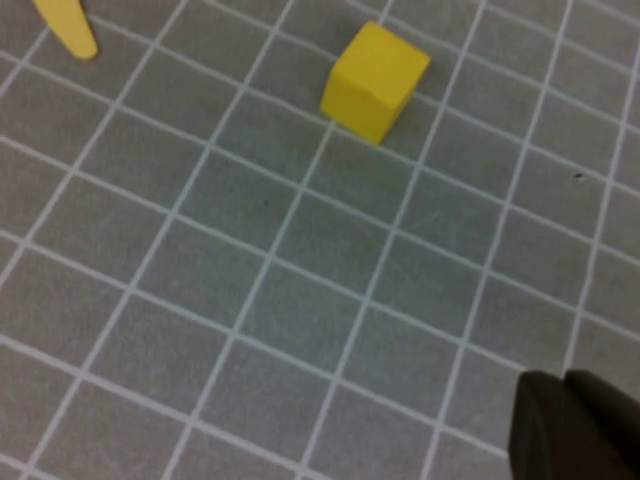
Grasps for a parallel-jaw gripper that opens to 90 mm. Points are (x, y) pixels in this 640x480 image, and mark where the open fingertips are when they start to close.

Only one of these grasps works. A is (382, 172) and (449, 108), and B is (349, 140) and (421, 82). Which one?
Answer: B

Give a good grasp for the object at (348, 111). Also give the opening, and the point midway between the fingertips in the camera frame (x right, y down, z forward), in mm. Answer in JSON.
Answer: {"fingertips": [[320, 66], [417, 127]], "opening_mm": 58, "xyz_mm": [26, -80, 307]}

